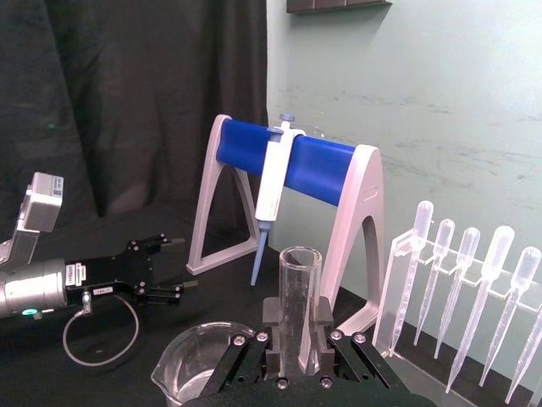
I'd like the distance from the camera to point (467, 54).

Its depth is about 59.0 centimeters.

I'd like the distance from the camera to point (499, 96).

Its depth is about 57.6 centimeters.

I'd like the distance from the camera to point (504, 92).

Its depth is about 56.9 centimeters.

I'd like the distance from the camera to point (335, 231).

Its depth is about 37.2 centimeters.

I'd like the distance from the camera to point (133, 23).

Its depth is about 70.7 centimeters.

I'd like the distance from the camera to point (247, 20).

Its depth is about 82.8 centimeters.

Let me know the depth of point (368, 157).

About 34.9 centimeters.

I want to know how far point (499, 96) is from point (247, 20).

Looks like 58.6 centimeters.

